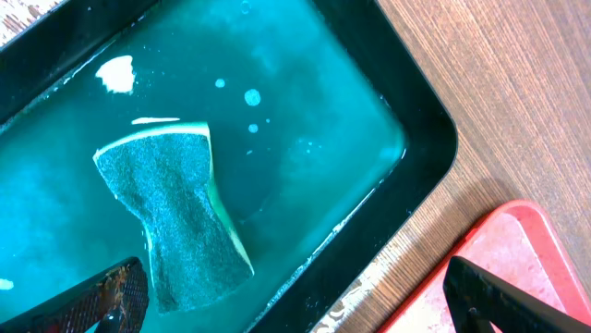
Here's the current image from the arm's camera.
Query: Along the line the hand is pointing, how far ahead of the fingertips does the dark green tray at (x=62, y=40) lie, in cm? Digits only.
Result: 7.0
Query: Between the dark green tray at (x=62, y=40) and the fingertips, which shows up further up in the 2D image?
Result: the dark green tray at (x=62, y=40)
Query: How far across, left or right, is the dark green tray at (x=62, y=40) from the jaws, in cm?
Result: 10.1 left
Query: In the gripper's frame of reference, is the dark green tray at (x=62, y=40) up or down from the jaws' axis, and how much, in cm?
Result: 6.5 up
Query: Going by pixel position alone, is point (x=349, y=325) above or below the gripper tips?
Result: below
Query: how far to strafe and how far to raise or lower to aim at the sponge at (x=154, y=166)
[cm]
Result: 6.6 left / 1.1 up
